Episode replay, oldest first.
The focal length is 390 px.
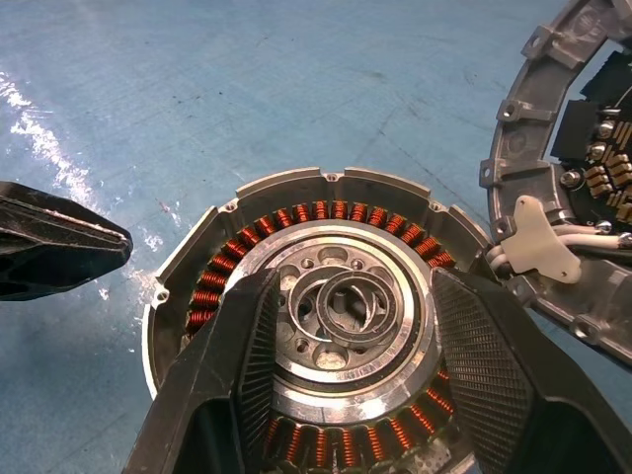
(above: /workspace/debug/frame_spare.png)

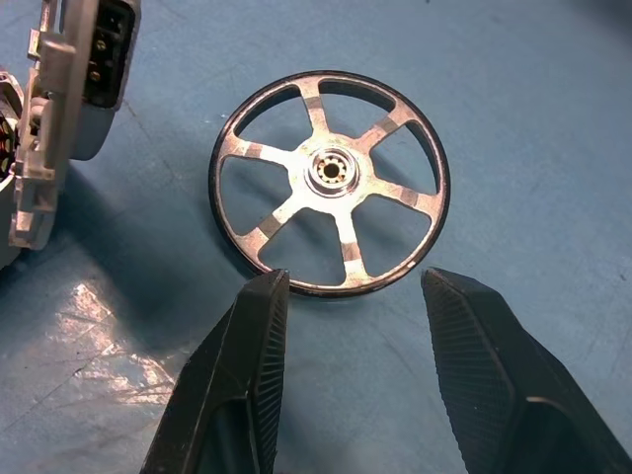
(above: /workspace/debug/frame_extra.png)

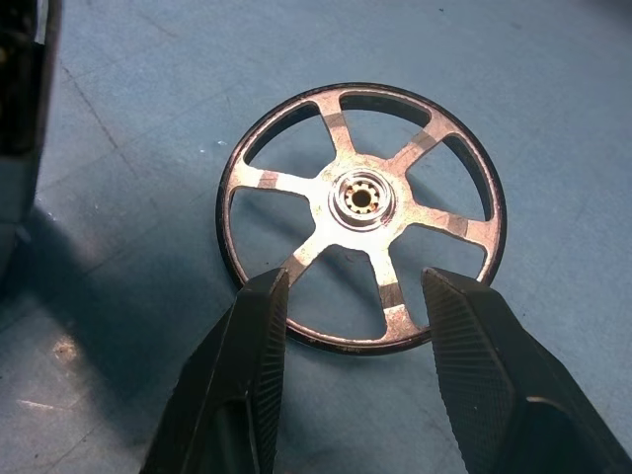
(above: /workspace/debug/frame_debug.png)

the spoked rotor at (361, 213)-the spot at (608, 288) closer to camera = The spoked rotor at (361, 213)
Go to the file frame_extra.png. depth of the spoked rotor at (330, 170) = 14.3 centimeters
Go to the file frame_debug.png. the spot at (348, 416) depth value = 11.7 centimeters
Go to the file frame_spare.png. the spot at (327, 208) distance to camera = 12.4 centimeters
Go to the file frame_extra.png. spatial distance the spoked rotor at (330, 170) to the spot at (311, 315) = 5.5 centimeters
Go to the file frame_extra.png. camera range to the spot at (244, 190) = 16.9 centimeters
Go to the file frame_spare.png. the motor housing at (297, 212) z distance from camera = 12.2 centimeters
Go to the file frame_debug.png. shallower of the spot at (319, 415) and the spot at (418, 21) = The spot at (319, 415)
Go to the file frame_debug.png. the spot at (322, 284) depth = 13.6 centimeters
